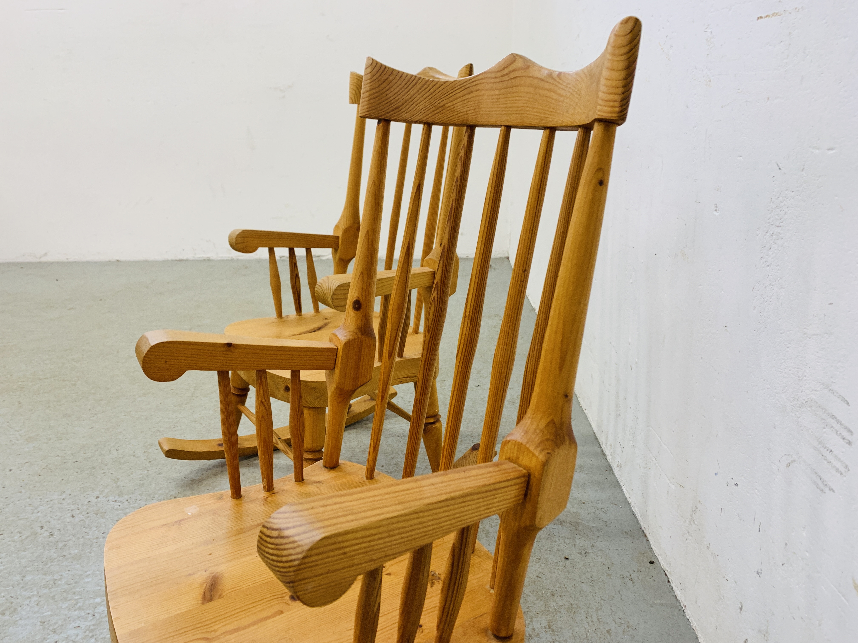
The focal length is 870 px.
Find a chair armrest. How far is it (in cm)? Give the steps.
Position in the image: (378, 525)
Opposite edges: (267, 563), (527, 473)
Size in the image = √((527 - 267)² + (563 - 473)²) = 275 px
Actual size ≈ 26.6 cm
Depth = focal length × actual size / size in the image = 870 × 26.6 / 275 = 84.2 cm
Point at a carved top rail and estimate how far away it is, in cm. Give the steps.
Position in the image: (512, 92)
Opposite edges: (360, 104), (633, 79)
Size in the image = √((633 - 360)² + (104 - 79)²) = 274 px
Actual size ≈ 36.0 cm
Depth = focal length × actual size / size in the image = 870 × 36.0 / 274 = 114.3 cm
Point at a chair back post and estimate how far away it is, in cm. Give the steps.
Position in the image: (562, 347)
Opposite edges: (502, 634), (631, 17)
Size in the image = √((631 - 502)² + (634 - 17)²) = 630 px
Actual size ≈ 71.5 cm
Depth = focal length × actual size / size in the image = 870 × 71.5 / 630 = 98.7 cm
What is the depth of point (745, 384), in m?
1.307
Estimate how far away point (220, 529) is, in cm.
125.3
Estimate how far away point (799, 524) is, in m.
1.172
